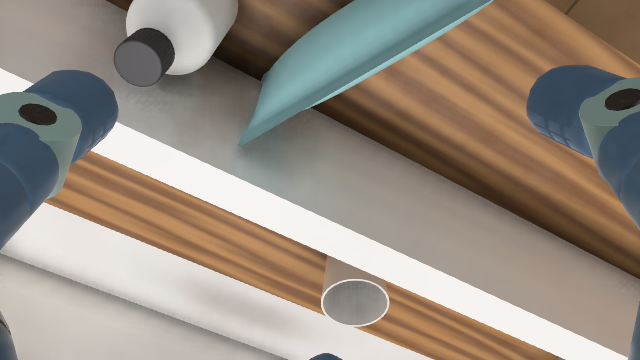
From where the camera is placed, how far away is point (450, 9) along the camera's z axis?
26.7 centimetres

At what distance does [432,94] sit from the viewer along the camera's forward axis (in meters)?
0.413

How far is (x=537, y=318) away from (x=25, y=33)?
392mm

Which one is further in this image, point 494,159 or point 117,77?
point 494,159

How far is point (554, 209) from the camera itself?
1.563ft

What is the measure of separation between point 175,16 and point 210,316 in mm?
525

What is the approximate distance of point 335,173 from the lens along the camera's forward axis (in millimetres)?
354

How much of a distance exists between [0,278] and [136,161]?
477mm

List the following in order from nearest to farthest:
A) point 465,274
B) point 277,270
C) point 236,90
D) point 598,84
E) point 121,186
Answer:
point 598,84
point 465,274
point 236,90
point 121,186
point 277,270

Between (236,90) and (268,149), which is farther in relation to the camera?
(236,90)

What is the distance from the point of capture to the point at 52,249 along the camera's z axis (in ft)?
2.094

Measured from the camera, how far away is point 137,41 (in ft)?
0.798

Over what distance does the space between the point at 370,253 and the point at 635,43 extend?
1.142 metres

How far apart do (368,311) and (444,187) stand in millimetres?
149

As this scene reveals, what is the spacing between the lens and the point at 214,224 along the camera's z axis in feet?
1.636

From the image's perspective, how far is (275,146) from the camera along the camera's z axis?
0.339 meters

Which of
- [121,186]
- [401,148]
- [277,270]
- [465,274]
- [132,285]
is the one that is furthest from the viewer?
[132,285]

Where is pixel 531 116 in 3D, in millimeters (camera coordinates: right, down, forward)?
(51, -15, 115)

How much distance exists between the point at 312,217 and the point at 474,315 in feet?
0.481

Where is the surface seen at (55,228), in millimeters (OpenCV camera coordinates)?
(-345, 63, 618)

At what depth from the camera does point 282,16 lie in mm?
381

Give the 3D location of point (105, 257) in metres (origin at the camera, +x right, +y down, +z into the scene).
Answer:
(-0.291, 0.105, 0.643)

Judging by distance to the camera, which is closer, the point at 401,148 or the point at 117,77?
the point at 117,77
